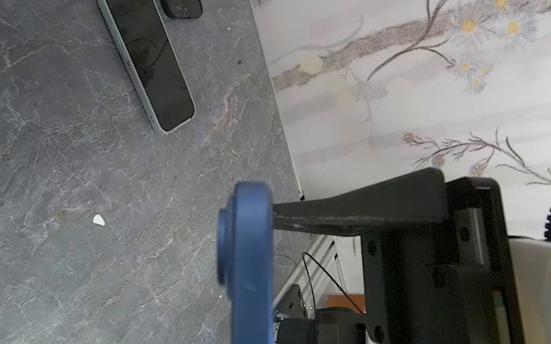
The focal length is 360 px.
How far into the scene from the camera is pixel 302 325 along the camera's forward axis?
527 millimetres

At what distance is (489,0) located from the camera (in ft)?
1.960

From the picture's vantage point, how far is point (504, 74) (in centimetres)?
61.8

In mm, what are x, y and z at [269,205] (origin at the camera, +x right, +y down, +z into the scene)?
(-1, 6, 73)

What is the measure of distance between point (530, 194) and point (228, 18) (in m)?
0.577

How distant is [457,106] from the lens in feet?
2.152

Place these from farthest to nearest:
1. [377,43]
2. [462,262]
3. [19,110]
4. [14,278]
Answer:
[377,43], [19,110], [14,278], [462,262]

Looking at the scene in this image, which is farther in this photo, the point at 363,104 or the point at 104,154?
the point at 363,104

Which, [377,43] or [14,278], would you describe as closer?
[14,278]

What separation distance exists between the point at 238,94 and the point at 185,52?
119 millimetres

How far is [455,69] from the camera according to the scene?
2.104ft

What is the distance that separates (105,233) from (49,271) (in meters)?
0.059

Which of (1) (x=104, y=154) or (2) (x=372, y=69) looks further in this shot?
(2) (x=372, y=69)

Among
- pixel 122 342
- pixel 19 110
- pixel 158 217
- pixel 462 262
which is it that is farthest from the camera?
pixel 158 217

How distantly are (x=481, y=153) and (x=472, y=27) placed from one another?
19.7cm

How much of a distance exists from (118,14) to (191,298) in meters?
0.299

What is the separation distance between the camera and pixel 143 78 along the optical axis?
0.386 metres

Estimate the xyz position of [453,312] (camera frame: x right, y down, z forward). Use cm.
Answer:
(6.9, 5.2, 14.7)

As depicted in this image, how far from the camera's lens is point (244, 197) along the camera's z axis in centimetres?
7.2

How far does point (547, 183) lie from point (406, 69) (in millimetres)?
290

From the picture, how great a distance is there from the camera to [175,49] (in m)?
0.457

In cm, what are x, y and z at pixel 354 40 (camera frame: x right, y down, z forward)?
(14.3, -22.6, 69.0)

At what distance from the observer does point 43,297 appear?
0.270 meters
